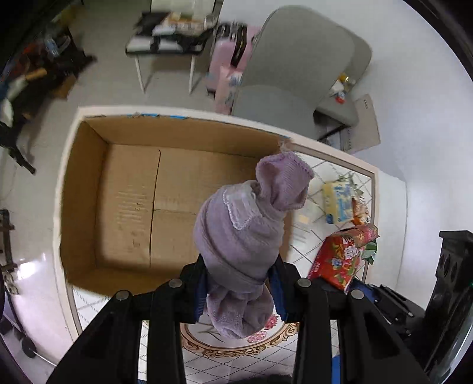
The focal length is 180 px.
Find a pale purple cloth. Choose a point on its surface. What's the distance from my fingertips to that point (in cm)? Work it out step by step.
Where the fingertips would meet: at (237, 248), depth ~ 13.1 cm
Pale purple cloth: at (239, 229), depth ~ 8.8 cm
Forward = object depth - fingertip depth = 8.8 - 13.1 = -4.3 cm
Right of the fingertips ~ 0.1 cm
Down from the fingertips ~ -2.1 cm
Total distance = sqrt(forward**2 + right**2 + down**2) = sqrt((-4.3)**2 + 0.1**2 + (-2.1)**2) = 4.8 cm
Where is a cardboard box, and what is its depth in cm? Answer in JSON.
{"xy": [138, 180], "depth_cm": 30.3}
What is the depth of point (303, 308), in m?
0.06
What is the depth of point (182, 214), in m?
0.32
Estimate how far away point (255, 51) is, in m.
0.51
